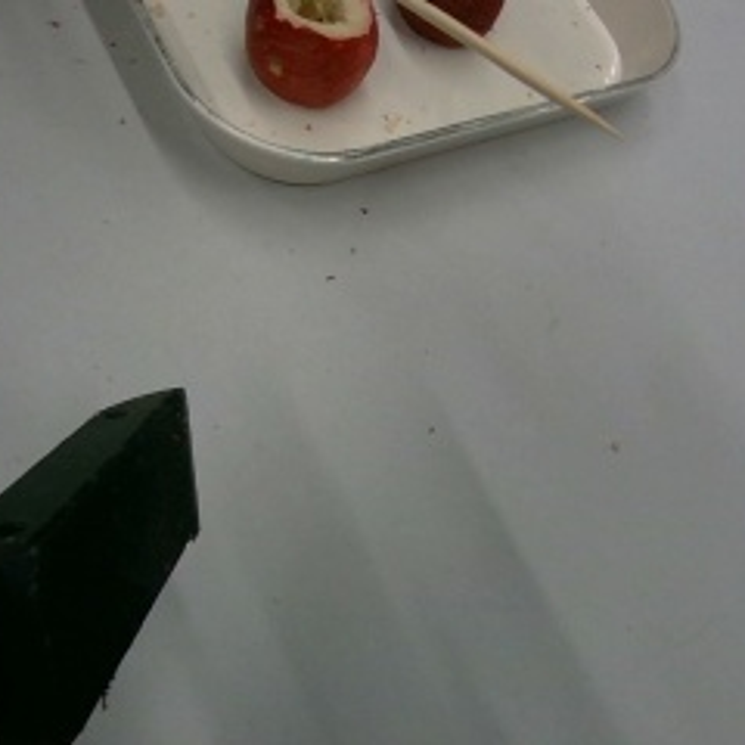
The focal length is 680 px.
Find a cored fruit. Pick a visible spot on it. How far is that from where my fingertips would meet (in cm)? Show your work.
Where the fingertips would meet: at (464, 423), depth ≈ 11.2 cm
Cored fruit: at (308, 38), depth ≈ 14.5 cm
Ahead = object depth - fingertip depth = 14.5 - 11.2 = 3.3 cm
Right of the fingertips ≈ -3.1 cm
Down from the fingertips ≈ -8.1 cm
Total distance = √(ahead² + right² + down²) = √(3.3² + (-3.1)² + (-8.1)²) = 9.3 cm
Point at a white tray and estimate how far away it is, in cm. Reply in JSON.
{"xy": [439, 100], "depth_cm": 17.7}
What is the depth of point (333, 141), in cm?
16.2
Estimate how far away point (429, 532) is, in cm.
13.8
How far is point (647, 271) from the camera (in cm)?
18.3
